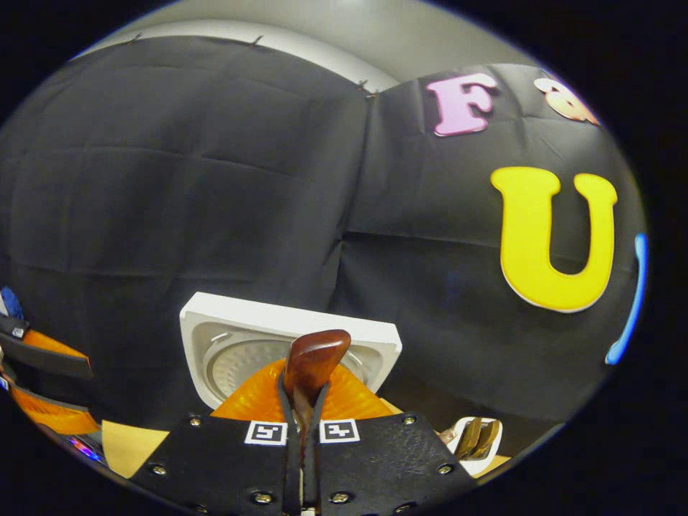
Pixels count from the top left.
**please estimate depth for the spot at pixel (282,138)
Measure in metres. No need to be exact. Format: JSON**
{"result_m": 0.68}

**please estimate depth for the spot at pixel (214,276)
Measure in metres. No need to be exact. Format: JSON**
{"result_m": 0.61}

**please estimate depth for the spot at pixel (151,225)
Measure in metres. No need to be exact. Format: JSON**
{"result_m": 0.45}

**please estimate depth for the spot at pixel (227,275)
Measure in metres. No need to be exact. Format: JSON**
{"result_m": 0.64}

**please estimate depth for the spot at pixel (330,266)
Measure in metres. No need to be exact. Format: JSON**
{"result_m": 0.73}

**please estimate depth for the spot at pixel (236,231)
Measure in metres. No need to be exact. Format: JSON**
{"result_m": 0.65}

